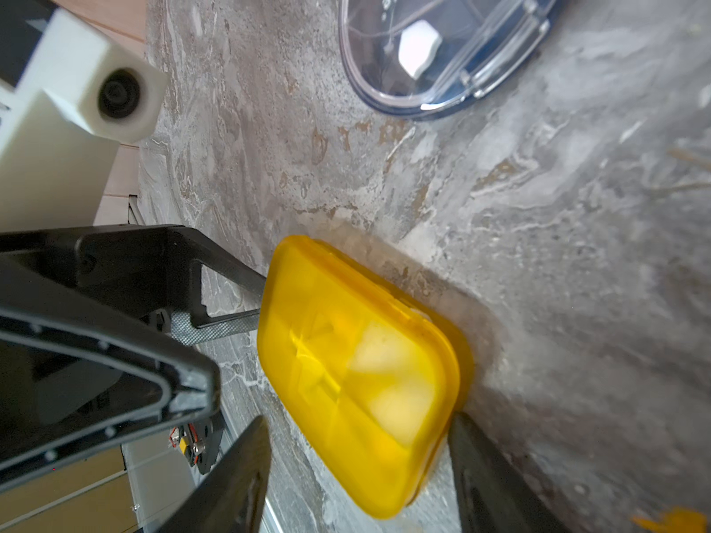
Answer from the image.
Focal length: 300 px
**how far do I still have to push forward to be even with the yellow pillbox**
Around 1.1 cm

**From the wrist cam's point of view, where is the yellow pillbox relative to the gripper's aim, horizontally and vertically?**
Left: 0.2 cm, up: 0.9 cm

